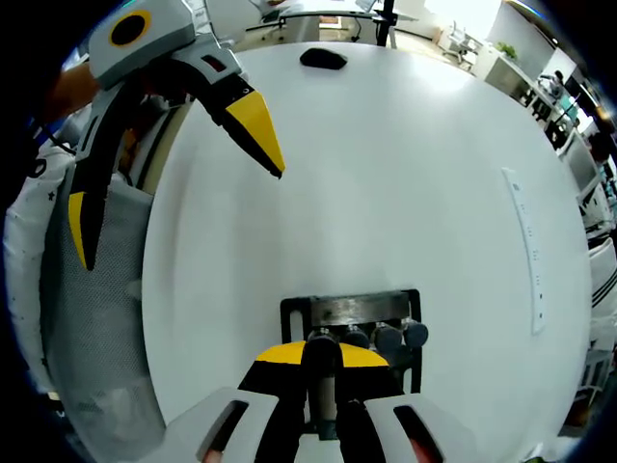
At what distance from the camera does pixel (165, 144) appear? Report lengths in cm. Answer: Approx. 111.2 cm
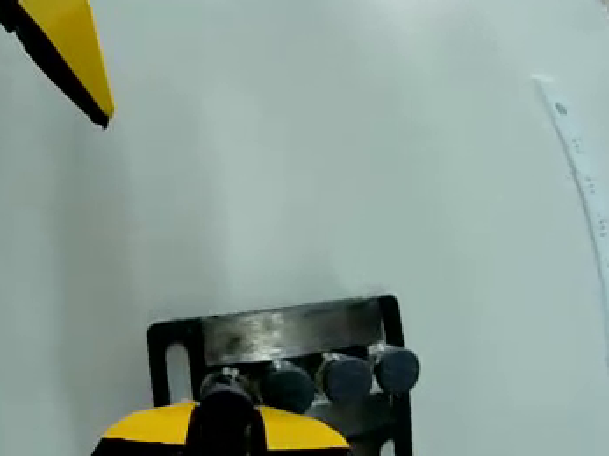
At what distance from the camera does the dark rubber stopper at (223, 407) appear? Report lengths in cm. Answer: Approx. 11.4 cm
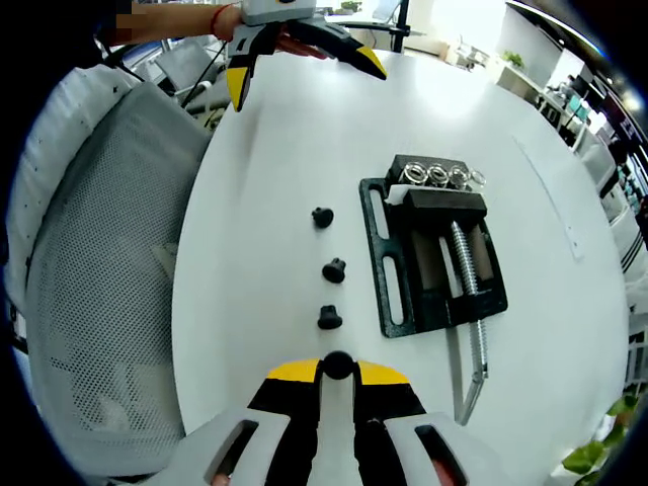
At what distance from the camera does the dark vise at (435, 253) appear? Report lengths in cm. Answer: Approx. 15.7 cm
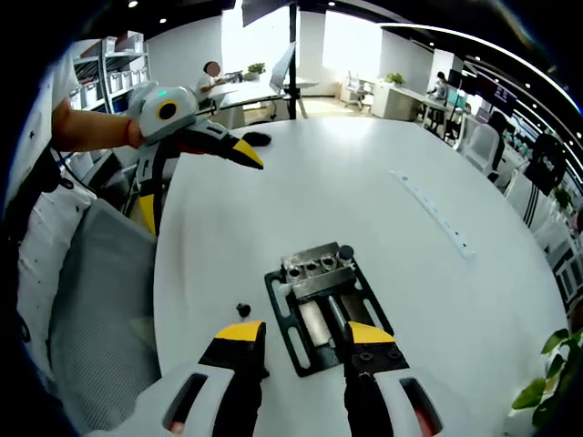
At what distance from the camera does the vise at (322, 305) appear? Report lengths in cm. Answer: Approx. 22.1 cm
